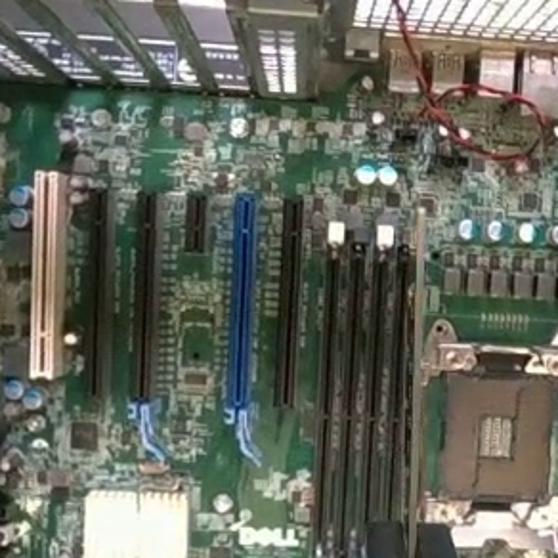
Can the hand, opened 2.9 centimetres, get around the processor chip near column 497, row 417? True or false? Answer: False.
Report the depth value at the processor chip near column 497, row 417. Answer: 34 centimetres.
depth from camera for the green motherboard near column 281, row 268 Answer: 32 centimetres.
